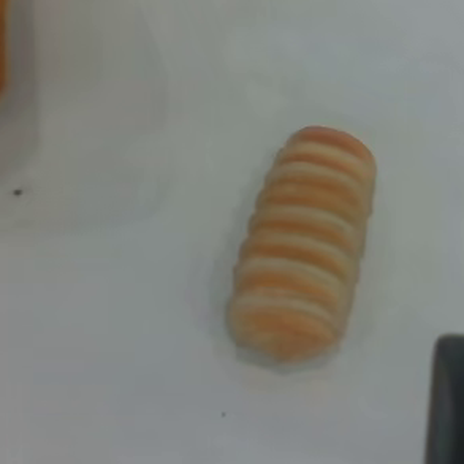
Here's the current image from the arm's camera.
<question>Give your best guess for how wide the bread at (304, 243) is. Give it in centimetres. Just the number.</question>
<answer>6.3</answer>
